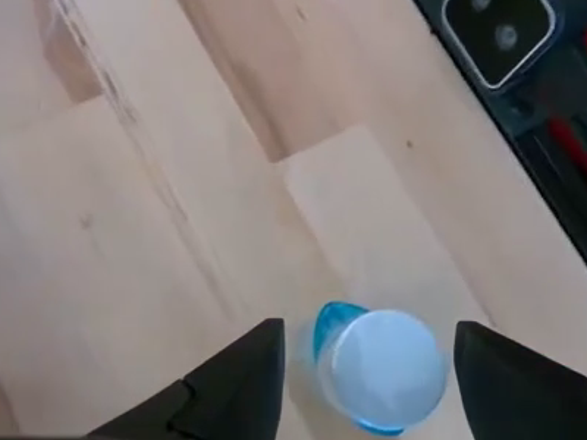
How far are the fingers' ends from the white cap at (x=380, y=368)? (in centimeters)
1.4 centimeters
